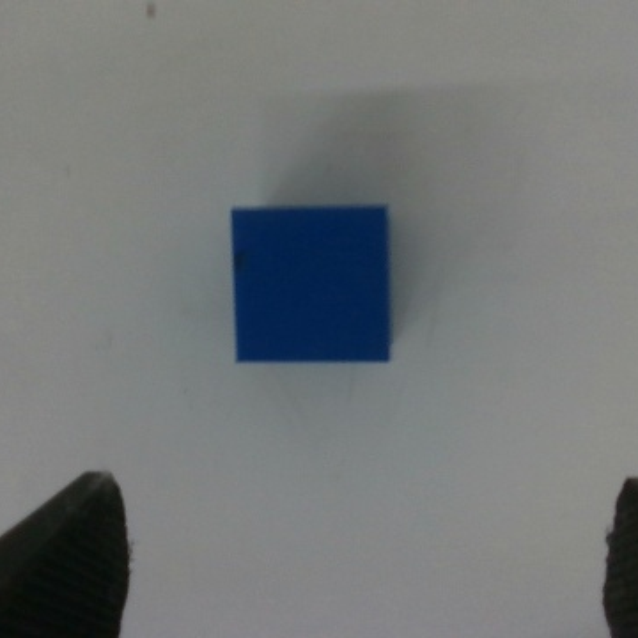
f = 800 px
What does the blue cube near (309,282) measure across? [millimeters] ~52 millimeters
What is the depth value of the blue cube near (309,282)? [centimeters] ~26.3 centimeters
